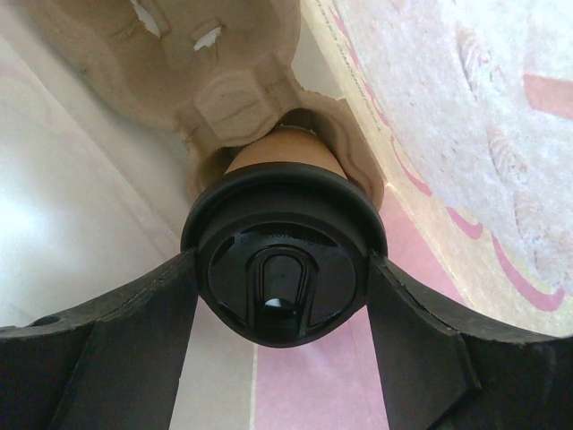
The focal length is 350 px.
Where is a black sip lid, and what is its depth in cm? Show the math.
Pixel: (283, 233)
Opposite edges: (211, 307), (359, 189)
Span in pixels = √((359 − 211)² + (307 − 189)²) = 189 px
True span ≈ 8.0 cm
Depth = focal length × true span ÷ span in pixels = 350 × 8.0 ÷ 189 = 14.8 cm
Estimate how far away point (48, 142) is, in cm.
17.5
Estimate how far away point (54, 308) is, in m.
0.181
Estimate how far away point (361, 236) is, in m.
0.141
